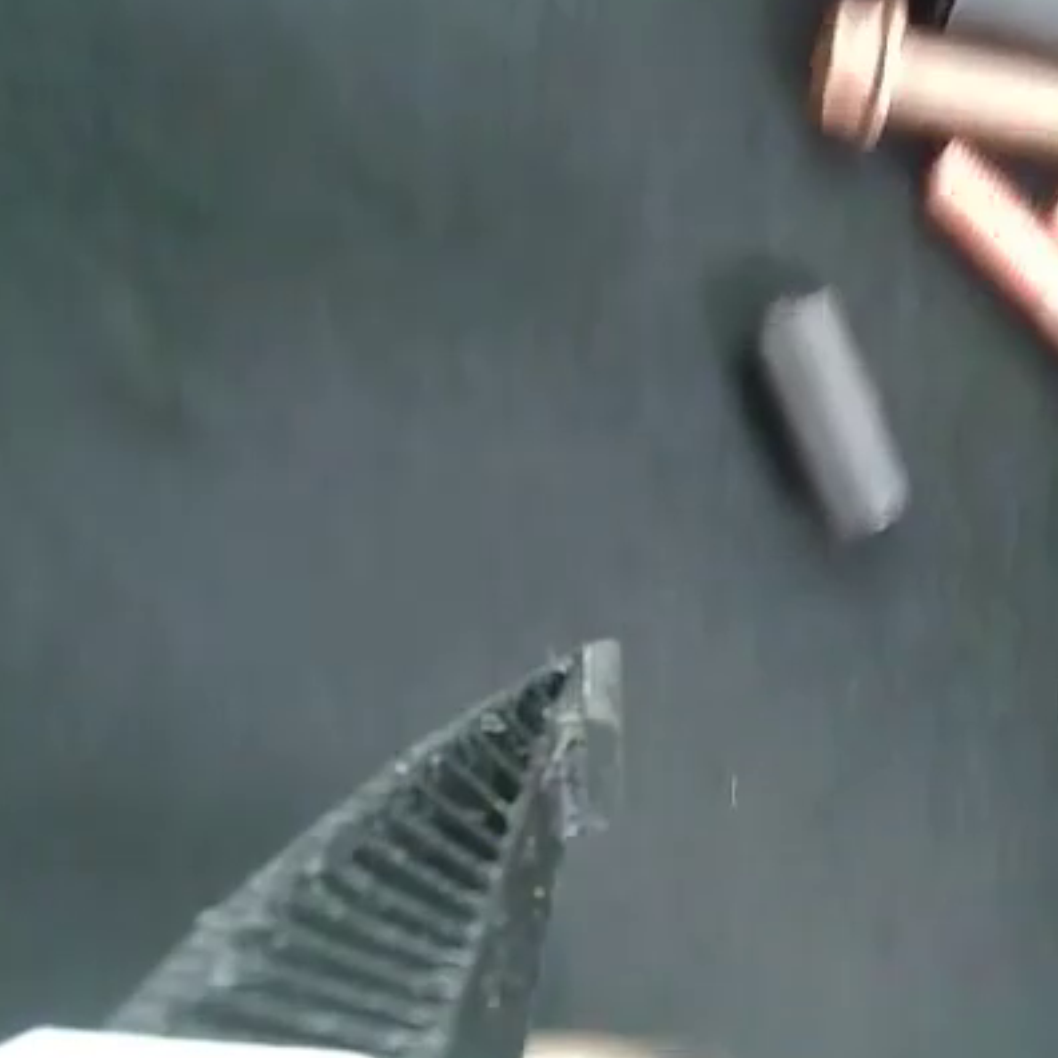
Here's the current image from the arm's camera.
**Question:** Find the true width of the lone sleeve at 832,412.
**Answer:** About 1.5 cm.

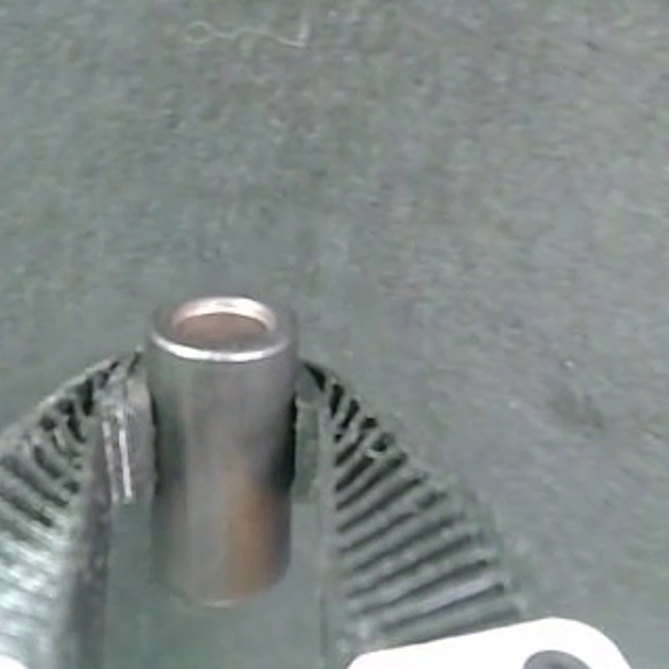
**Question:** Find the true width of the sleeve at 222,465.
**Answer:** About 1.7 cm.

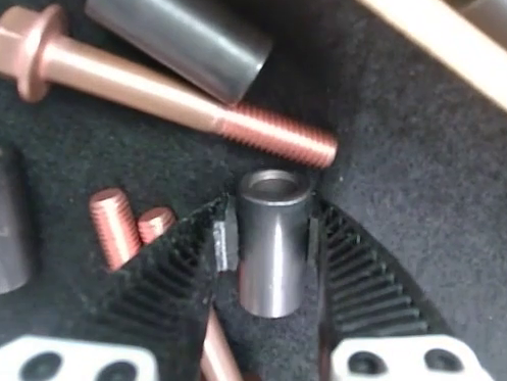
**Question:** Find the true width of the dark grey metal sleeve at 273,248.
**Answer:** About 1.8 cm.

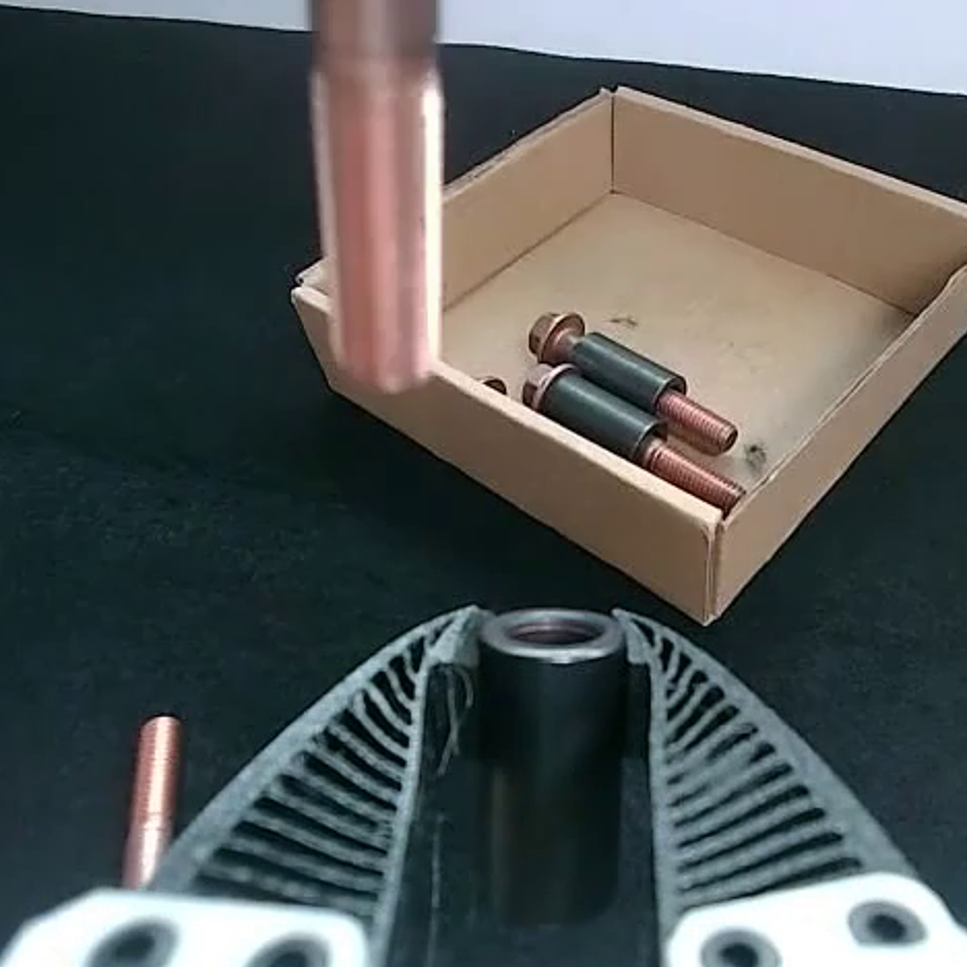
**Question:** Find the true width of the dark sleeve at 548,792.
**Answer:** About 1.7 cm.

